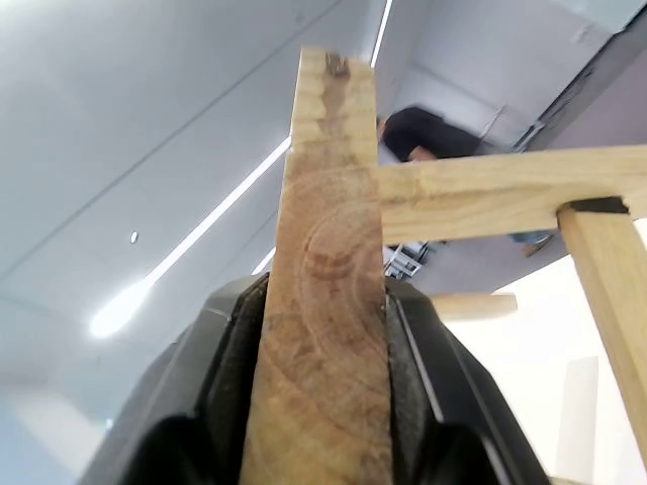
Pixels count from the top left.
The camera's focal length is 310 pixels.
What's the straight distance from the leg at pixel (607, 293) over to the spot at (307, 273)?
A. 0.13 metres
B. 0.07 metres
A
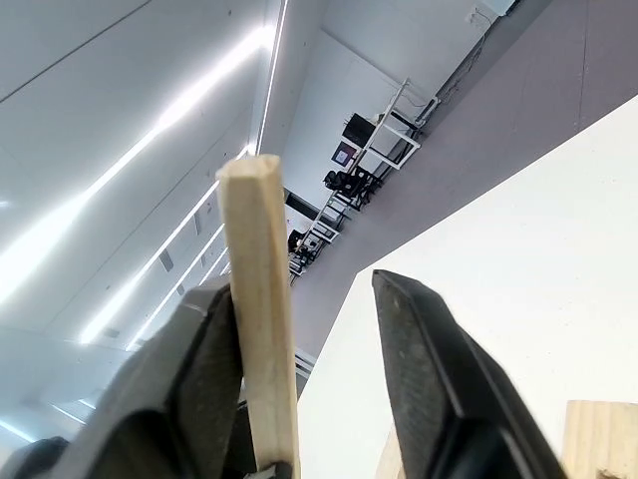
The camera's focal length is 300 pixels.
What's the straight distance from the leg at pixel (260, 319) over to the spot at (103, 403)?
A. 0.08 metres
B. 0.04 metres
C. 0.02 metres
B
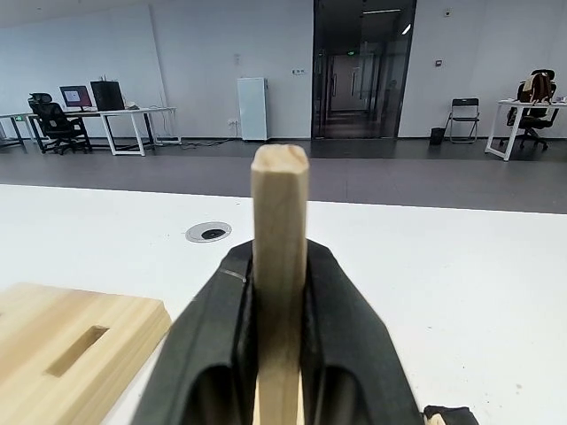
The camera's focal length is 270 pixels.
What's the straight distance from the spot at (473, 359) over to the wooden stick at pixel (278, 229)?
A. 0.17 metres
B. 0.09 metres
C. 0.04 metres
A
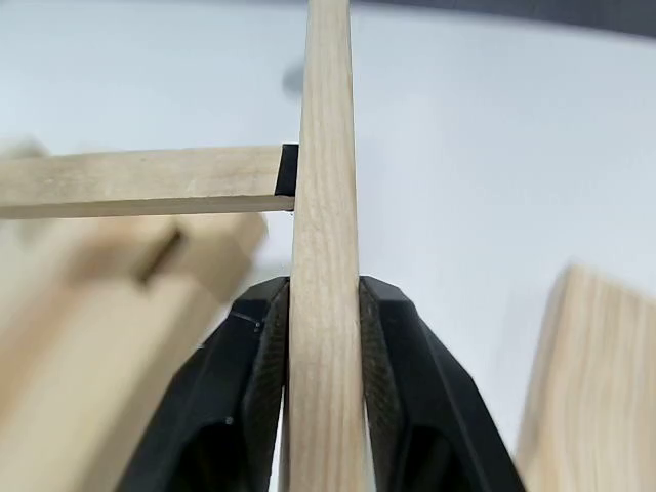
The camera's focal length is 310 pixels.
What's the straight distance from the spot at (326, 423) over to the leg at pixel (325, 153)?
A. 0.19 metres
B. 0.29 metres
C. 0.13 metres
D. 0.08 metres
D
